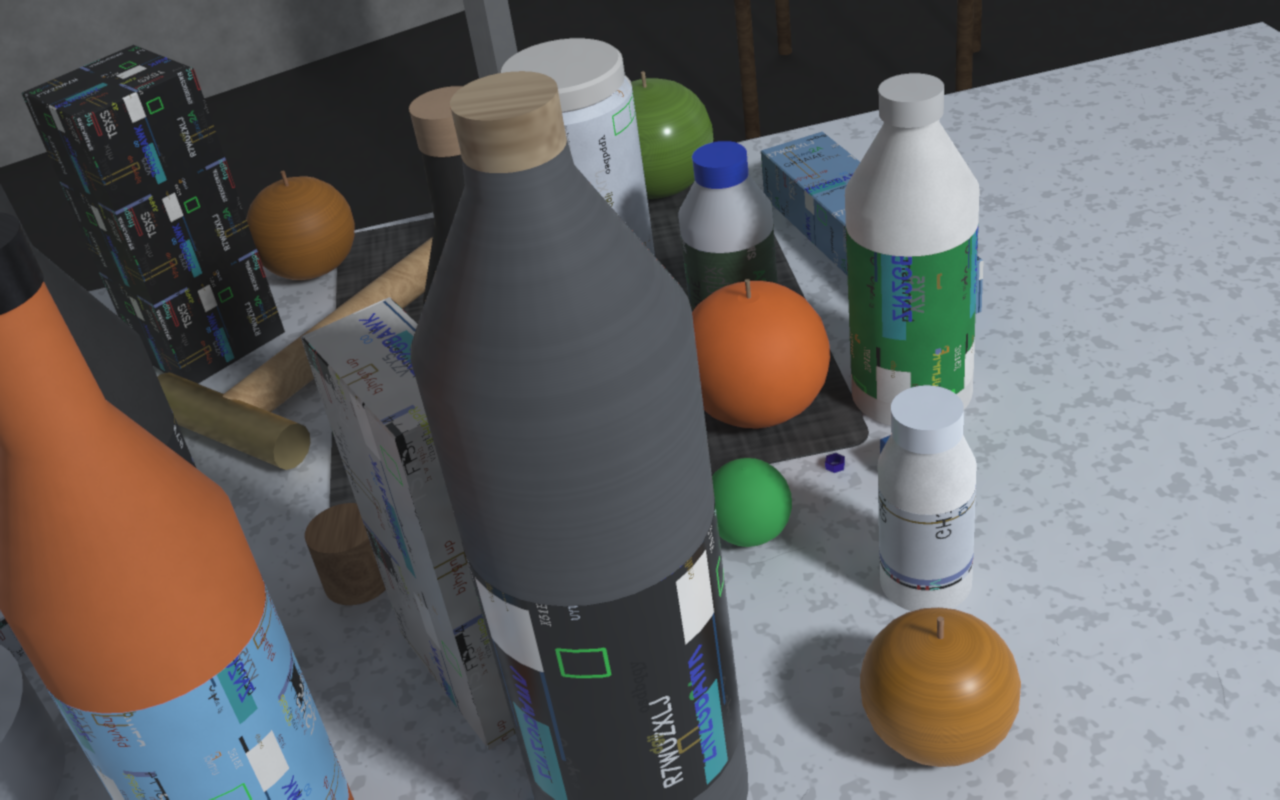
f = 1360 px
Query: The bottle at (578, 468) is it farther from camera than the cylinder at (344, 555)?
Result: No.
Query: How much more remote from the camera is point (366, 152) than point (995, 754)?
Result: About 213.7 cm.
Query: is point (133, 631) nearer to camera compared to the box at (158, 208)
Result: Yes.
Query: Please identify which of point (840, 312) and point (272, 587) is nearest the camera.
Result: Point (272, 587).
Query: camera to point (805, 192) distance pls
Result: About 85.8 cm.
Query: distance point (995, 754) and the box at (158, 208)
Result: About 53.7 cm.
